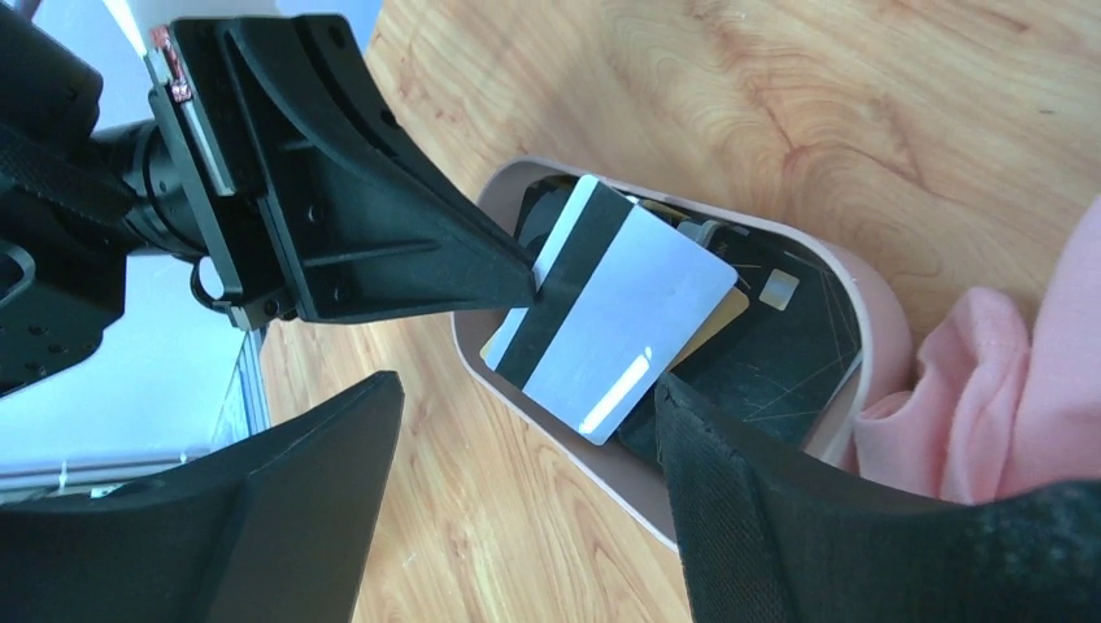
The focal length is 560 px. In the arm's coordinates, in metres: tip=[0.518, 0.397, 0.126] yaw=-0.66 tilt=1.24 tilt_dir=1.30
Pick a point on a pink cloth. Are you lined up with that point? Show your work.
Pink cloth: at (977, 438)
Spot straight below the gripper: (634, 388)
Offset right in the picture ≈ 0.087 m
Offset up in the picture ≈ -0.015 m
Picture right, in the arm's axes = (cos(yaw), sin(yaw)) = (cos(-0.66), sin(-0.66)) = (0.790, -0.613)
Picture up, in the arm's axes = (-sin(yaw), cos(yaw)) = (0.613, 0.790)
Move = offset right × picture right + offset up × picture up = 0.087 × (0.790, -0.613) + (-0.015) × (0.613, 0.790) = (0.060, -0.065) m
Goal = tip + move = (0.518, 0.397) + (0.060, -0.065) = (0.578, 0.332) m
Distance to move = √(0.060² + (-0.065)²) = 0.088 m
Lined up (within 0.02 m)? 0.088 ≥ 0.02, so no
